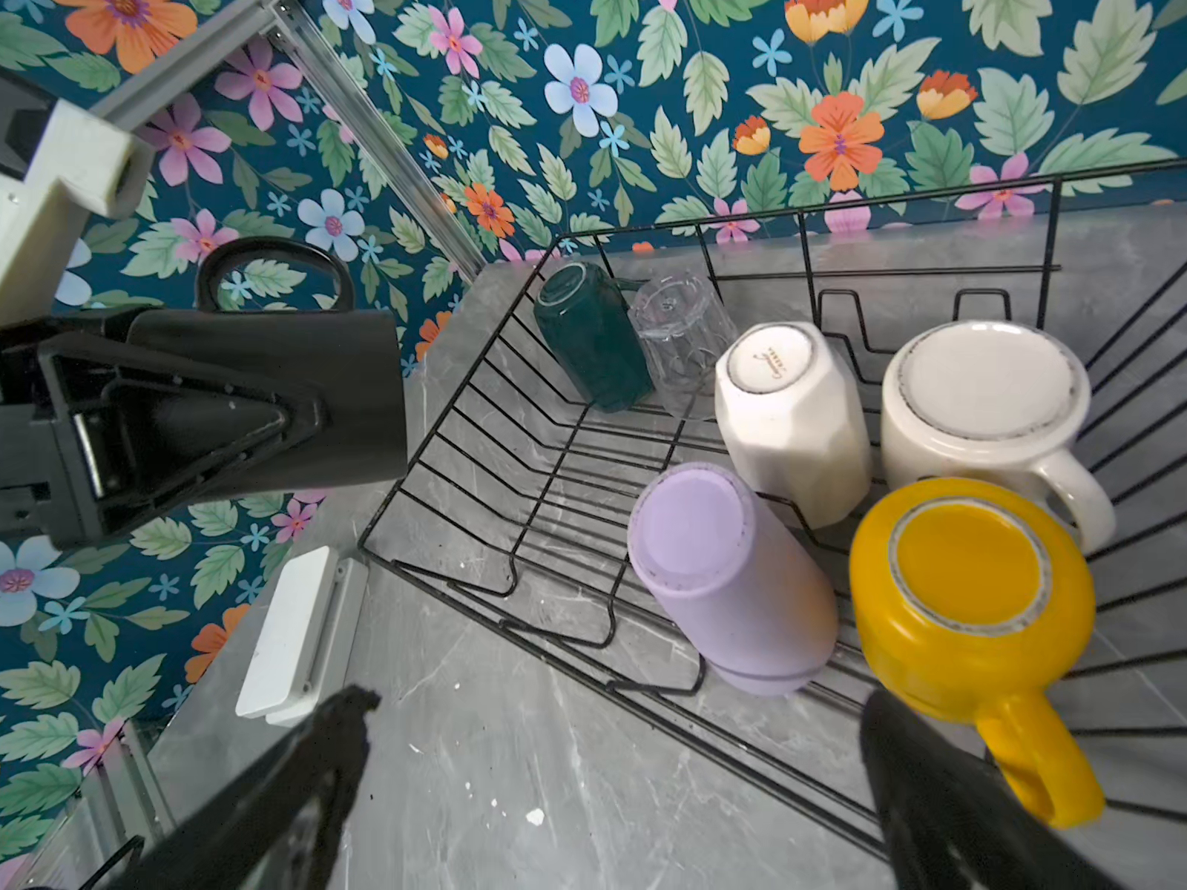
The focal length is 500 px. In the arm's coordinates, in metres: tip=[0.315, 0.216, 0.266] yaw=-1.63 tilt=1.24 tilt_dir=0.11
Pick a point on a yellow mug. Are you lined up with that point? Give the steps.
Yellow mug: at (971, 609)
Going straight down, the gripper lands at: (822, 835)
Error right in the picture ~ 0.087 m
Error up in the picture ~ 0.048 m
Picture right, in the arm's axes = (cos(yaw), sin(yaw)) = (cos(-1.63), sin(-1.63)) = (-0.059, -0.998)
Picture up, in the arm's axes = (-sin(yaw), cos(yaw)) = (0.998, -0.059)
Move = error right * picture right + error up * picture up = 0.087 * (-0.059, -0.998) + 0.048 * (0.998, -0.059) = (0.043, -0.090) m
New position = tip + move = (0.315, 0.216) + (0.043, -0.090) = (0.358, 0.126) m
Length of the move = sqrt(0.043**2 + (-0.090)**2) = 0.100 m
Lined up (within 0.02 m)? 0.100 >= 0.02, so no
